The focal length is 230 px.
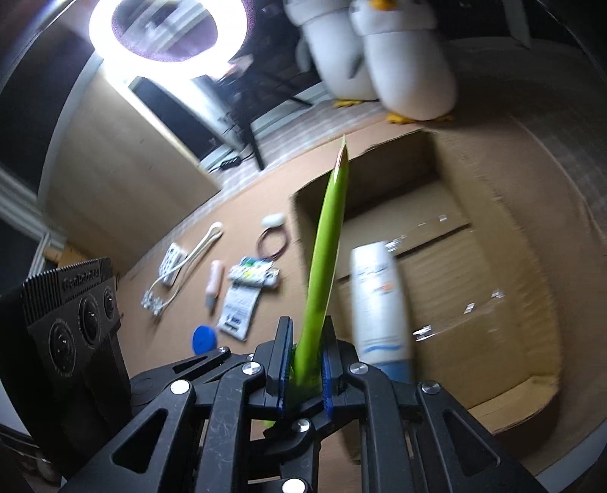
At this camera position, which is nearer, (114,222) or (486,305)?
(486,305)

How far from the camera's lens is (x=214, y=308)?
1.109 ft

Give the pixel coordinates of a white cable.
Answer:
(190, 258)

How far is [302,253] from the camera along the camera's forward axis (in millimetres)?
210

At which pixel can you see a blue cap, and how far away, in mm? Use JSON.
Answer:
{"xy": [204, 340], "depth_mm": 307}

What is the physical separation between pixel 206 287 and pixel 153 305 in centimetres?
15.5

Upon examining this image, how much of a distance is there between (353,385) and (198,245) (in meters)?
0.388

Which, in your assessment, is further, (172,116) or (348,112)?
(172,116)

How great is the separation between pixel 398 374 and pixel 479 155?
0.875 feet

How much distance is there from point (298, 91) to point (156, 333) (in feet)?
2.041

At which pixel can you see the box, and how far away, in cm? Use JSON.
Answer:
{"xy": [493, 266], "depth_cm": 16.2}

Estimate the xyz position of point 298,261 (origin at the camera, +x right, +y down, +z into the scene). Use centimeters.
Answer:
(-0.8, -0.1, 28.9)

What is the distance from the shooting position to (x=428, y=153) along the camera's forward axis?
206mm

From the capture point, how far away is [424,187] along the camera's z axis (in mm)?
228

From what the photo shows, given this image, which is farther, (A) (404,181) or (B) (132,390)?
(A) (404,181)

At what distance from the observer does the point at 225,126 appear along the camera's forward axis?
0.434 meters

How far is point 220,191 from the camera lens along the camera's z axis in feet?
1.536

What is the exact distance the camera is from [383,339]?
171 mm

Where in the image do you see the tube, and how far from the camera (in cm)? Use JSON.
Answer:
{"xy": [324, 262], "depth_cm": 8.5}

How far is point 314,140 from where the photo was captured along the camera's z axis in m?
0.370

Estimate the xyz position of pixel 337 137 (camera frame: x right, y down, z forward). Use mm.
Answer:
(54, -205, 342)
